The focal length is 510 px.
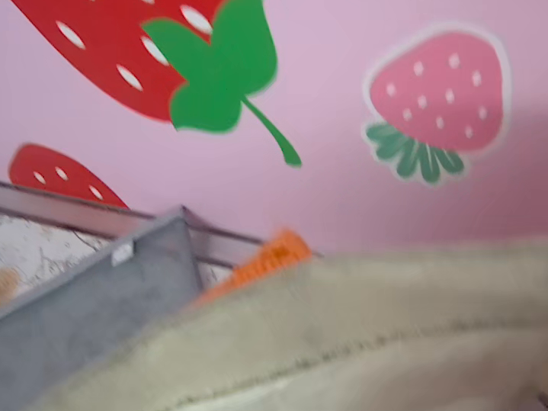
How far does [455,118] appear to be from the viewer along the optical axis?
0.24 m

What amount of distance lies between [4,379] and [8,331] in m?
0.04

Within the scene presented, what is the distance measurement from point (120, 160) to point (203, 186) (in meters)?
0.08

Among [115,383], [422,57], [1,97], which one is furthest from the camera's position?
[1,97]

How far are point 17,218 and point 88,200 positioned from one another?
68 mm

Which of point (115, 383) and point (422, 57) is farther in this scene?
point (422, 57)

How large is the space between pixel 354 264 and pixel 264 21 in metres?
0.18

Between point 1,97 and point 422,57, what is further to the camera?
point 1,97

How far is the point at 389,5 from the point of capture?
0.22 meters

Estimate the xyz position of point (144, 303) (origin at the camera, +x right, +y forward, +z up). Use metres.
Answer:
(-0.102, 0.417, -0.075)

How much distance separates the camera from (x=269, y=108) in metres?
0.30

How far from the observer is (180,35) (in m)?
0.29

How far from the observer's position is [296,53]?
0.26 m

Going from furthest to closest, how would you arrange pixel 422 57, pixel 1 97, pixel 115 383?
pixel 1 97
pixel 422 57
pixel 115 383

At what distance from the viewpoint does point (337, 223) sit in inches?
14.25

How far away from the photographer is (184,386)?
0.13 m

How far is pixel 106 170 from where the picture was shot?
17.99 inches

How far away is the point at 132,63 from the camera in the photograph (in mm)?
327

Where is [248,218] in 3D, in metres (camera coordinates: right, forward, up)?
(-0.019, 0.414, -0.012)

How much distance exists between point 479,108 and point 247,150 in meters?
0.15

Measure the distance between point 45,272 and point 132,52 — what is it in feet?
0.78

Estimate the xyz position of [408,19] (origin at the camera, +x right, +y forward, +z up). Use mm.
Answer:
(56, 218, 69)
